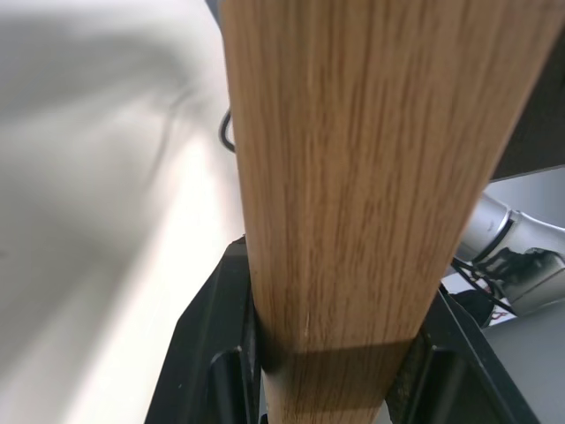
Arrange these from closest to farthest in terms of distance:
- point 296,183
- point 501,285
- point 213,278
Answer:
point 296,183
point 213,278
point 501,285

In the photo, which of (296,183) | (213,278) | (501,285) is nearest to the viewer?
(296,183)

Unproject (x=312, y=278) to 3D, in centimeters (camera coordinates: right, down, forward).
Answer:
(0.5, 1.0, 5.6)

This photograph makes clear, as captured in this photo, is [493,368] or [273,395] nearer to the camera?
[493,368]

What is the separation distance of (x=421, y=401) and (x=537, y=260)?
1.020 feet

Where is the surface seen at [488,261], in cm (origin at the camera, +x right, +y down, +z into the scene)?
(19.1, 4.5, 31.9)

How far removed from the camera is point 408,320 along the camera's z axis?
2.42 inches

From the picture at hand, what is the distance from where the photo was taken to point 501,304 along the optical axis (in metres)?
0.322

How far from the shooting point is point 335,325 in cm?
6.1

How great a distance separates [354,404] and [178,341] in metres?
0.043

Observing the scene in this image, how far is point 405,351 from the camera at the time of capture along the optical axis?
66 millimetres

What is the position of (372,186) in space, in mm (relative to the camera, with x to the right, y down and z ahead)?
(13, -4, 51)

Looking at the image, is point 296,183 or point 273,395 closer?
point 296,183

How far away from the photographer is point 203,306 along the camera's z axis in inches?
2.59

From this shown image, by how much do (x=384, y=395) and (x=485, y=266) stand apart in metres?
0.298

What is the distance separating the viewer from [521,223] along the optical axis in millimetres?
315

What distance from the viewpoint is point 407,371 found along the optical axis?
6.7cm

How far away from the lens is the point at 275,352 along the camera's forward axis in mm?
68

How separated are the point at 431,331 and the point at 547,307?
0.309 m

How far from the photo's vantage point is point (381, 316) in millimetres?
61

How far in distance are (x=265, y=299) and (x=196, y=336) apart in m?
0.013

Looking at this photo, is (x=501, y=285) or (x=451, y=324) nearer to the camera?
(x=451, y=324)

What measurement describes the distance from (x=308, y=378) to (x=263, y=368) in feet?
0.038
